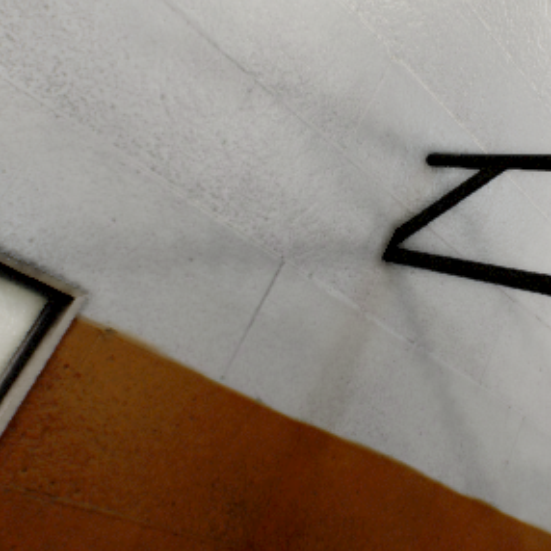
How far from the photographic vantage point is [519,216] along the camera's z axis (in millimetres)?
2802

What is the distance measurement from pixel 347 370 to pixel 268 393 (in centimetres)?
34

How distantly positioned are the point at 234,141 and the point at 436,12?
1.07m

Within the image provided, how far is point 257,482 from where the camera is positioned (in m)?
2.23

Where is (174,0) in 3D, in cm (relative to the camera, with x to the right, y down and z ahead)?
(-29, -81, 178)

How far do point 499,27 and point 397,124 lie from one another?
77cm

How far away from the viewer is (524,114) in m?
2.72

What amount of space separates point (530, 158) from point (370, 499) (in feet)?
4.83

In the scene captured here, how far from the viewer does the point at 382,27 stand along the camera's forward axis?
2.19 meters

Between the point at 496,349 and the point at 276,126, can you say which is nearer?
the point at 276,126

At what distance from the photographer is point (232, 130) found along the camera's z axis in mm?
1950

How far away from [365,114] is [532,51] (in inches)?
43.2

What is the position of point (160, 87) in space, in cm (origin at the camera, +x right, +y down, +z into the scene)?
(-33, -56, 181)

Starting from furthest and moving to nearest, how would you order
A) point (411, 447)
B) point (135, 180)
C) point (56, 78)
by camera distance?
point (411, 447) → point (135, 180) → point (56, 78)

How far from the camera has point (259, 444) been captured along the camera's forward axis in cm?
221

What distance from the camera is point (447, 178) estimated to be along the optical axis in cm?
250

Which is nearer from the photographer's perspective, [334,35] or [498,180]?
[334,35]

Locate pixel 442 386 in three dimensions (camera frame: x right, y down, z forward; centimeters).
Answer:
(74, 47, 268)

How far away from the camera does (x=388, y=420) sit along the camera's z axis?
8.30 ft

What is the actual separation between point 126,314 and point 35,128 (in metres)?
0.57

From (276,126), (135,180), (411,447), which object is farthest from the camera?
(411,447)

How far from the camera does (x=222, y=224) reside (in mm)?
1991

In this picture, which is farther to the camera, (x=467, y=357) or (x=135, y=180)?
(x=467, y=357)
